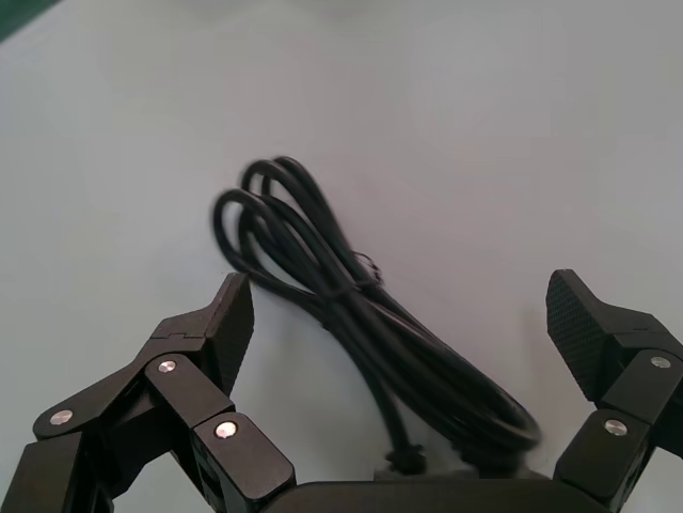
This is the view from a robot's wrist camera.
the spot at (19,76) depth from viewpoint ... 33.3cm
the spot at (215,124) z distance from camera ... 25.9cm
depth difference (the spot at (86,42) farther than the spot at (589,41)) ... 10.9cm
camera range to the spot at (105,177) ... 26.4cm
the spot at (304,412) depth from viewpoint ... 18.4cm
